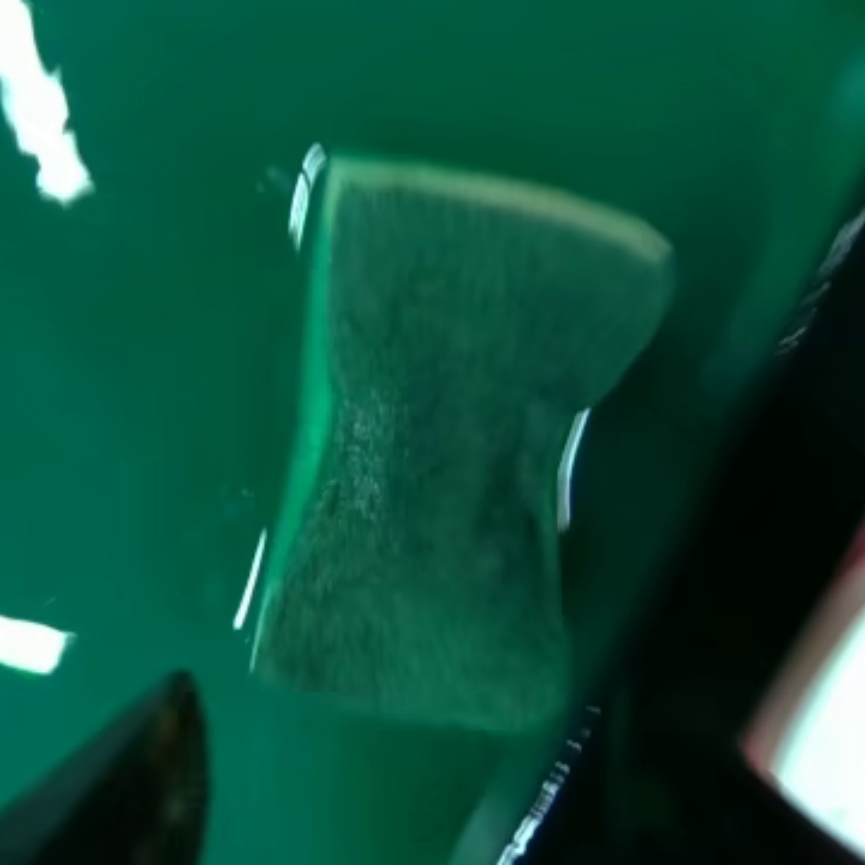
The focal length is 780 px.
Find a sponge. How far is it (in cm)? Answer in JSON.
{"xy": [491, 284], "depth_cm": 12.4}
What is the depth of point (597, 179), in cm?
14.8
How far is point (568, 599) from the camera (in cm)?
16.8
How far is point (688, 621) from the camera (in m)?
0.173
